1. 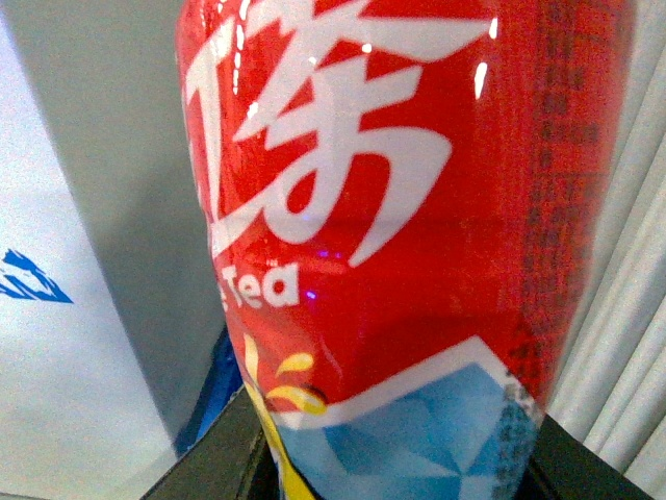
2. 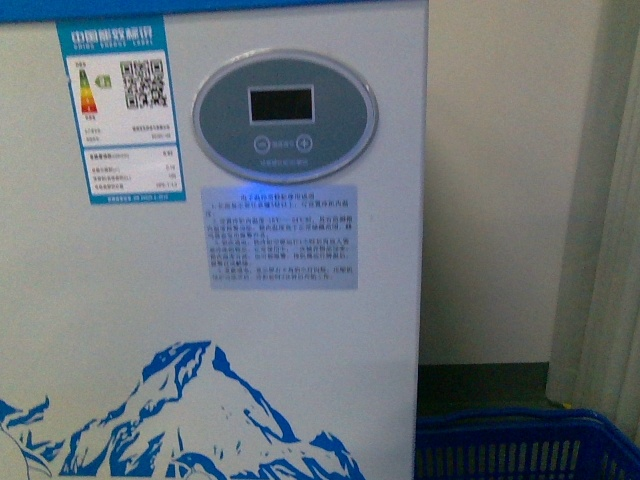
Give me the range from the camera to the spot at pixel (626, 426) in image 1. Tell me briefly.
It's roughly 39.5 centimetres from the lens.
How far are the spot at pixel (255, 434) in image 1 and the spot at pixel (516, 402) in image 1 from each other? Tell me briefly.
~4.2 centimetres
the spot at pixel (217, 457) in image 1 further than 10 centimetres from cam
No.
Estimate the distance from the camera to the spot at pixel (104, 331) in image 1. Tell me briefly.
About 34.5 centimetres from the camera.
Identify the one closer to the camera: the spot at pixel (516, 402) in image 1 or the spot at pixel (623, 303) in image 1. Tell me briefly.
That's the spot at pixel (516, 402) in image 1.
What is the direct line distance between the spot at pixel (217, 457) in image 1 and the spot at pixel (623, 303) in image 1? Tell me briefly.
roughly 43.5 centimetres
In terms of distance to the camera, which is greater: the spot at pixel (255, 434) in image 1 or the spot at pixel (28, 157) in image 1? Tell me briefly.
The spot at pixel (28, 157) in image 1 lies farther out.
